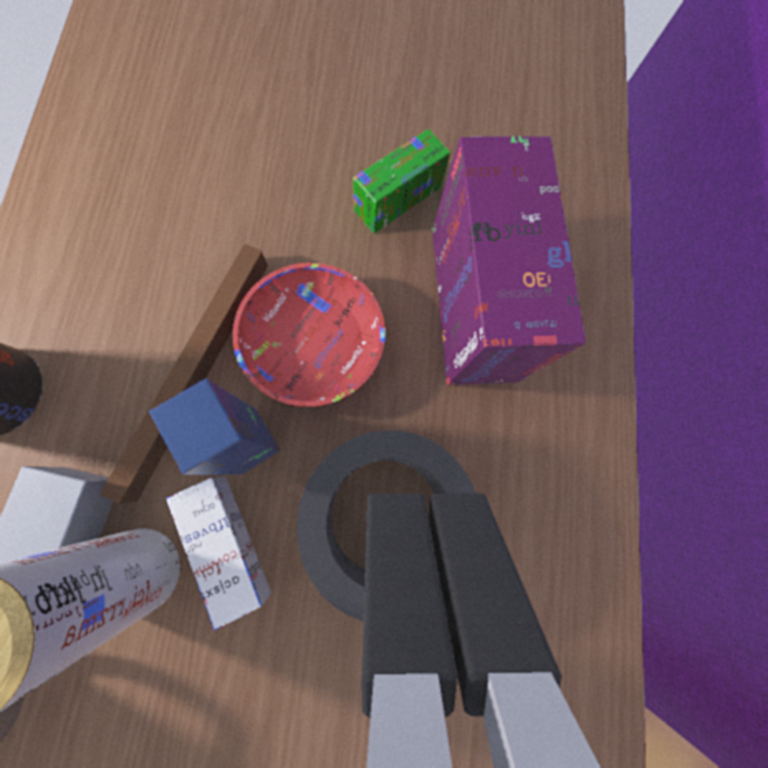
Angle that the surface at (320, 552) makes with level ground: 0 degrees
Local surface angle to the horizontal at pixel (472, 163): 1 degree
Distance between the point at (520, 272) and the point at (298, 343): 16.4cm
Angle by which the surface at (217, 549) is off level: 0 degrees
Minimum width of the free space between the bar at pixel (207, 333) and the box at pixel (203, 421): 2.7cm
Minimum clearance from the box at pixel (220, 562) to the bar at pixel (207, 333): 2.8cm
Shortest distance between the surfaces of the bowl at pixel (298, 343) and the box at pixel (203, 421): 1.2cm
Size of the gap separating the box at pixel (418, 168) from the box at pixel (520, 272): 2.6cm
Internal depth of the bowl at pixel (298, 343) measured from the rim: 2.1cm
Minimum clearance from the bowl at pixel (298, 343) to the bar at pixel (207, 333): 0.8cm
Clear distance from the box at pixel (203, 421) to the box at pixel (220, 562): 1.0cm
